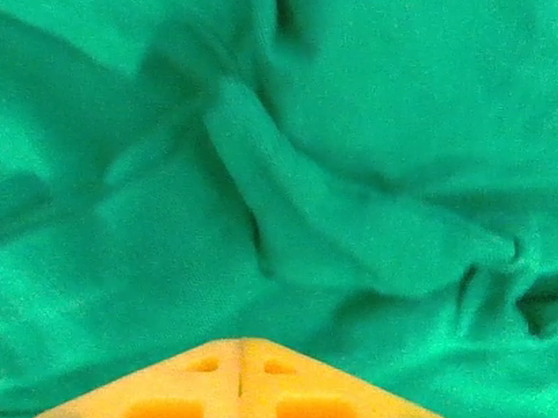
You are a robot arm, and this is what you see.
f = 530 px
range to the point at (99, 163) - 0.144 m
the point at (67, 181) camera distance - 0.143 m
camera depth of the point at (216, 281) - 0.147 m
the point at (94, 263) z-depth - 0.141 m
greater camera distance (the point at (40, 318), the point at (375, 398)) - the point at (40, 318)
